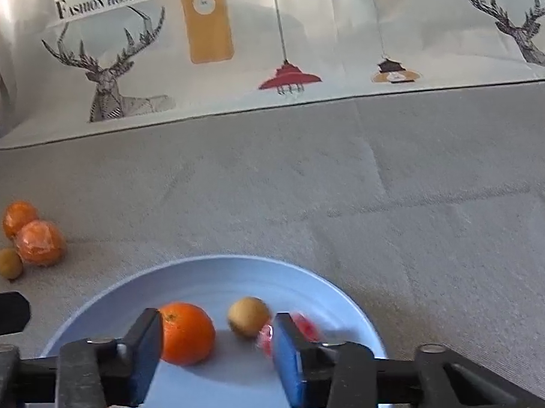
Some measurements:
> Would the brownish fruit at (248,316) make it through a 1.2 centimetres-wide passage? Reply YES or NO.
NO
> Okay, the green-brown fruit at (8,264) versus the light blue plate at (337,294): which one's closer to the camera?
light blue plate
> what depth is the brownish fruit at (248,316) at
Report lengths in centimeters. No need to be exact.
25
